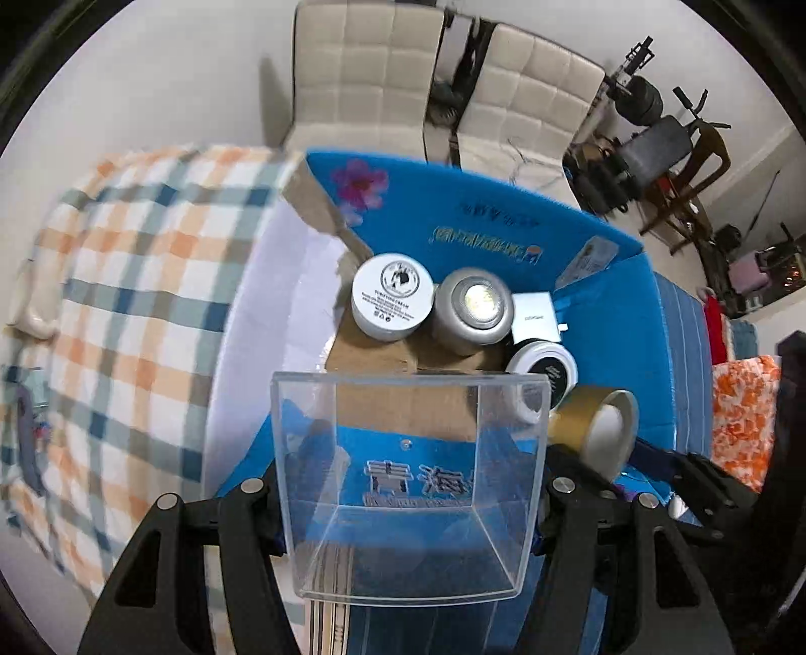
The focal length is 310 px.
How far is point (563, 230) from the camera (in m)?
0.24
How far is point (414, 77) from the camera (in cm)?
62.6
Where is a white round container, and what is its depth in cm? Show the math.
Location: (393, 287)
Endpoints: (351, 297), (433, 297)
Apparent size = 433 - 351 = 82 px
Physical size ~ 6.6 cm
Distance = focal length * physical size / apparent size = 310 * 6.6 / 82 = 25.0 cm
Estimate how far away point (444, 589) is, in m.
0.07
